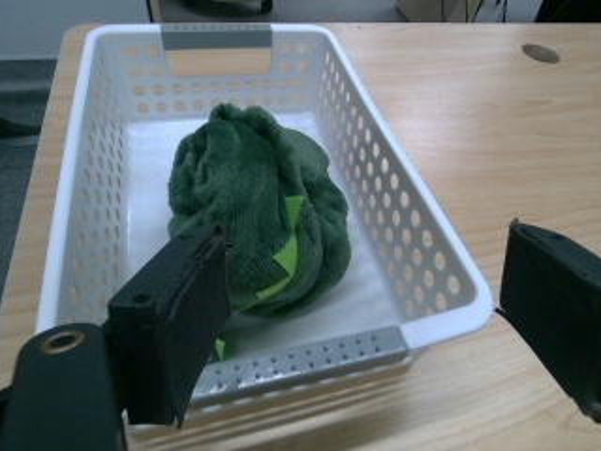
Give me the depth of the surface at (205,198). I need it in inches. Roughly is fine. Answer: Looks like 7 in.
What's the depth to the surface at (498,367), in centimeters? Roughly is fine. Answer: 23 cm, roughly.
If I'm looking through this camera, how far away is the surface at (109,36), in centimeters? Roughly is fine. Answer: The surface at (109,36) sits about 28 cm away.
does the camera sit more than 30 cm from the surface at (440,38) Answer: yes
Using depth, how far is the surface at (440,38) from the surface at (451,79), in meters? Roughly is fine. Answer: Straight line: 0.10 m.
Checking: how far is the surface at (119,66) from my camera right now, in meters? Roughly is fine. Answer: 0.30 m from the camera.
